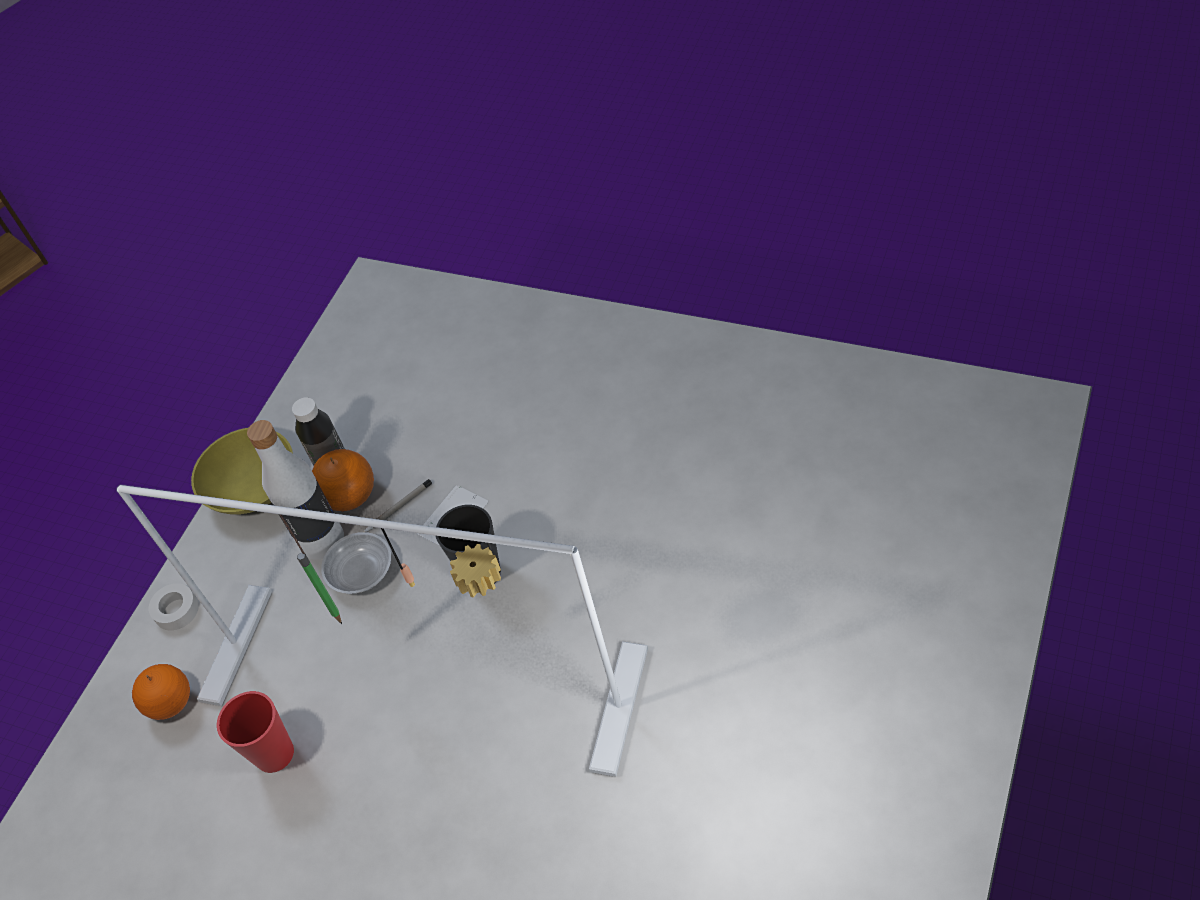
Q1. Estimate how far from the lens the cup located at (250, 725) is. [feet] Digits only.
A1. 5.0

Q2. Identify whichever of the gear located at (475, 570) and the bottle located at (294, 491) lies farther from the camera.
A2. bottle

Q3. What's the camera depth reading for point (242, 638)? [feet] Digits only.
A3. 5.3

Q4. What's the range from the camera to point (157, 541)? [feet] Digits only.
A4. 4.7

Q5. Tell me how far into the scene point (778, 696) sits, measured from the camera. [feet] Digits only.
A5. 4.9

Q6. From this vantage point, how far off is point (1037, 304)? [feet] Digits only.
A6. 9.0

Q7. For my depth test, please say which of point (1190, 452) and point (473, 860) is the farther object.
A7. point (1190, 452)

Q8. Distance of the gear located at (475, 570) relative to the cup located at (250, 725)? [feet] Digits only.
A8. 1.4

